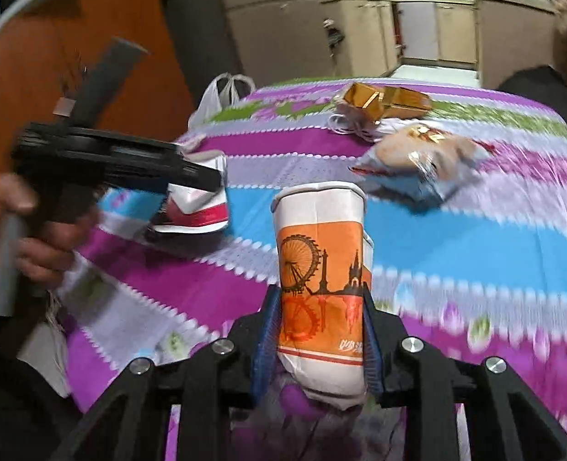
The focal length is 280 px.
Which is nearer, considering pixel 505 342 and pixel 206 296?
pixel 505 342

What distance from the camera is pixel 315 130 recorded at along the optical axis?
0.320 m

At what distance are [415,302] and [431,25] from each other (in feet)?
10.388

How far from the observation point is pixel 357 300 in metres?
0.102

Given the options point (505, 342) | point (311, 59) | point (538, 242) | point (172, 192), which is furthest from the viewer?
point (311, 59)

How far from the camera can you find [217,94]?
74.0cm

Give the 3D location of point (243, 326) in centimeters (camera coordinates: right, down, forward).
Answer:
(-1.4, 3.3, 9.2)

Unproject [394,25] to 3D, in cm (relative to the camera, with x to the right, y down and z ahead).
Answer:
(110.0, -219.0, 221.4)

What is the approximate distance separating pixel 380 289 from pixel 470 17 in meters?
3.126

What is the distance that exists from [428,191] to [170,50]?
1096 millimetres

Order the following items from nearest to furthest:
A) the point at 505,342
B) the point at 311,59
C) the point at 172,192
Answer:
1. the point at 505,342
2. the point at 172,192
3. the point at 311,59

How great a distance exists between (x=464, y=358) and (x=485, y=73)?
163.2 cm

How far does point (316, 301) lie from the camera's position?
0.344 feet

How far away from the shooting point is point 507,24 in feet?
2.478

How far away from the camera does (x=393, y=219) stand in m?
0.185

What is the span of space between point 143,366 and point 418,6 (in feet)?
10.756

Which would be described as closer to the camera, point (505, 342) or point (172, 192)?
point (505, 342)

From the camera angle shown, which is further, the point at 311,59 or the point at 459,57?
the point at 459,57

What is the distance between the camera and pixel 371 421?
100 millimetres

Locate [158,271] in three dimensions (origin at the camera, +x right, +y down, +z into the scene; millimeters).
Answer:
(-104, 34, 215)

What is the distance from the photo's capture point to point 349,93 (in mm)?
261

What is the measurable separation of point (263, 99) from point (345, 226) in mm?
457

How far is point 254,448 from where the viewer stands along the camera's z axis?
0.104m
